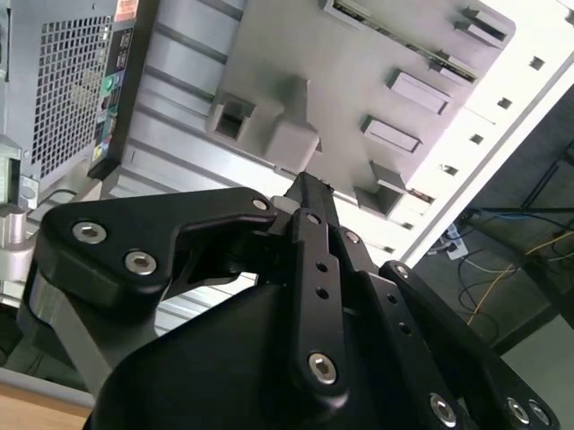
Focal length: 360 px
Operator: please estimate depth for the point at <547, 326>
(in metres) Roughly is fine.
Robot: 1.57
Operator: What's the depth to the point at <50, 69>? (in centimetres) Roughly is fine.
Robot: 21
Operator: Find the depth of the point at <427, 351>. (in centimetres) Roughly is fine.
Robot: 8
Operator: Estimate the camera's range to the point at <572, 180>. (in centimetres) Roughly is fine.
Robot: 122
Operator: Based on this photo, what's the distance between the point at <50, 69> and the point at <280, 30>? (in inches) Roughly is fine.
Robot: 7
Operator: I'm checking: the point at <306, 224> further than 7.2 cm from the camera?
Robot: yes
